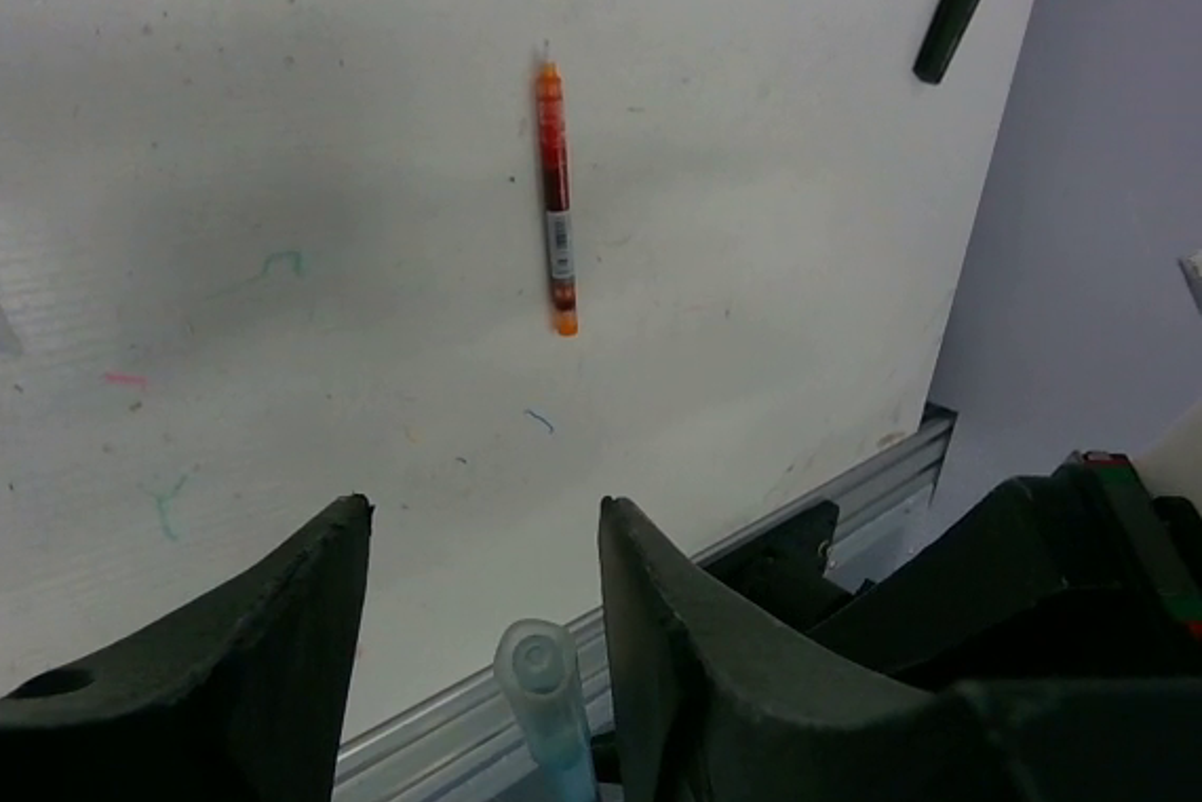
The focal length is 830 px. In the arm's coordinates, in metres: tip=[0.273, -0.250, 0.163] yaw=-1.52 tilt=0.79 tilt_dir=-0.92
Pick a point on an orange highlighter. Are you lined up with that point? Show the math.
Orange highlighter: at (549, 79)
Spot straight below the gripper: (193, 282)
Error right in the picture: about 0.140 m
Error up in the picture: about 0.053 m
Picture right, in the arm's axes = (cos(yaw), sin(yaw)) = (cos(-1.52), sin(-1.52)) = (0.051, -0.999)
Picture up, in the arm's axes = (-sin(yaw), cos(yaw)) = (0.999, 0.051)
Move = error right * picture right + error up * picture up = 0.140 * (0.051, -0.999) + 0.053 * (0.999, 0.051) = (0.060, -0.137) m
Goal = tip + move = (0.273, -0.250) + (0.060, -0.137) = (0.333, -0.387) m
Distance to move = sqrt(0.060^2 + (-0.137)^2) = 0.150 m
Lined up (within 0.02 m)? 0.150 >= 0.02, so no
